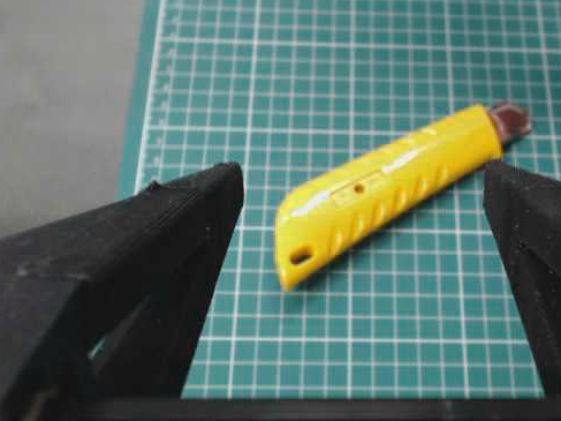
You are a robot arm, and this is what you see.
Estimate how far from the lens the cutter is. Somewhere near 323 mm.
need width of the cutter Something like 30 mm.
